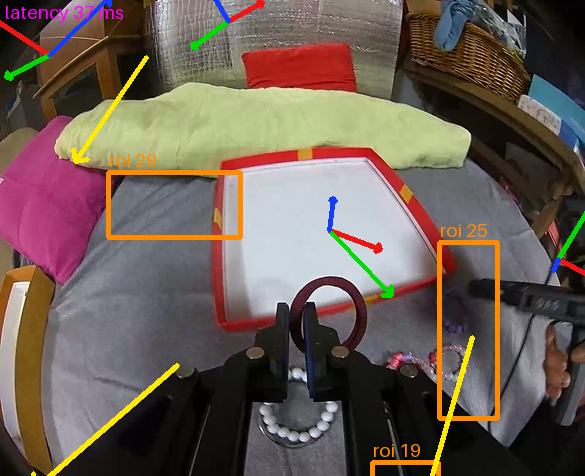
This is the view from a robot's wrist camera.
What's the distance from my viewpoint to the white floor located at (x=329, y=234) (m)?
The camera is 0.272 m from the white floor located at (x=329, y=234).
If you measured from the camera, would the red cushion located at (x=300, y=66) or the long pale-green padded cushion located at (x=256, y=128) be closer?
The long pale-green padded cushion is nearer.
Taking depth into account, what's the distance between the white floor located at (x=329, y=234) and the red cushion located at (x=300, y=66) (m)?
0.725 m or so.
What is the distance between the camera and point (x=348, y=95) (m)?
Close to 0.412 m.
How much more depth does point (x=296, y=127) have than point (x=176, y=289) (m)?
0.110 m, approximately.
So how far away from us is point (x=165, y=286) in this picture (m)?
Roughly 0.232 m from the viewpoint.
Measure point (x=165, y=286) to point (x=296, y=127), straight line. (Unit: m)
About 0.315 m apart.
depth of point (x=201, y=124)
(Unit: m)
Its depth is about 0.304 m.
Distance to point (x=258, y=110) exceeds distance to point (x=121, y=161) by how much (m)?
Just about 0.066 m.
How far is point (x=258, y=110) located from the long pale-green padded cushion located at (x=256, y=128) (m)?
It's about 0.053 m.
